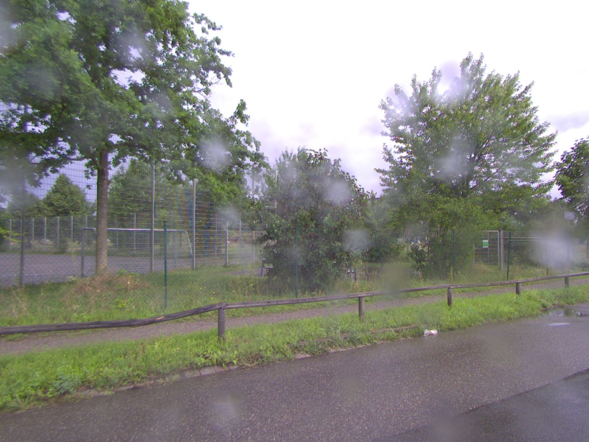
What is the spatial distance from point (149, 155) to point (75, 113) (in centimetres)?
276

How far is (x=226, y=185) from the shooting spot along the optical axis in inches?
428

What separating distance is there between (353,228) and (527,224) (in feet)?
58.9

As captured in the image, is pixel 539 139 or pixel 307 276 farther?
pixel 539 139

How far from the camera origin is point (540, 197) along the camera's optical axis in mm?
16776

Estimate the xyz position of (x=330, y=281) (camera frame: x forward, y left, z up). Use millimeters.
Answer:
(10498, -1032, -1656)

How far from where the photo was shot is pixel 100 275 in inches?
400

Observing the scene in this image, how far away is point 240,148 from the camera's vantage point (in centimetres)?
1201

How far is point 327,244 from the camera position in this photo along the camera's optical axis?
9.90m

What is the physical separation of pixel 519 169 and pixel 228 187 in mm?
12454

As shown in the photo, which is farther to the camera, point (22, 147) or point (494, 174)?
point (494, 174)

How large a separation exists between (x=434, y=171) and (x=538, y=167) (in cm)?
425

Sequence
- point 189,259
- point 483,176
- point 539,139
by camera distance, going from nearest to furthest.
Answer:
point 539,139, point 483,176, point 189,259

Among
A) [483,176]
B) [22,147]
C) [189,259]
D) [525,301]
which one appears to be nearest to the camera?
[525,301]

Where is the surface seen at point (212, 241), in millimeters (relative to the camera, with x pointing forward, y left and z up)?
(31229, 6915, -1646)

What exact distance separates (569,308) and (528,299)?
5.92 ft

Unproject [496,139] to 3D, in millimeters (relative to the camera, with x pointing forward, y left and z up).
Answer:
(16722, -9255, 3566)

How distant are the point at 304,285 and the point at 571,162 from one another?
2020cm

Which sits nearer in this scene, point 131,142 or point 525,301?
point 525,301

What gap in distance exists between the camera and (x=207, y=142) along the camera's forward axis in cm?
1060

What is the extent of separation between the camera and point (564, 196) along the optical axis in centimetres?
2079

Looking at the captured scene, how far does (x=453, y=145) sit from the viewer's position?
1491 cm

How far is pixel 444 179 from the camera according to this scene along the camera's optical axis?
1590 centimetres
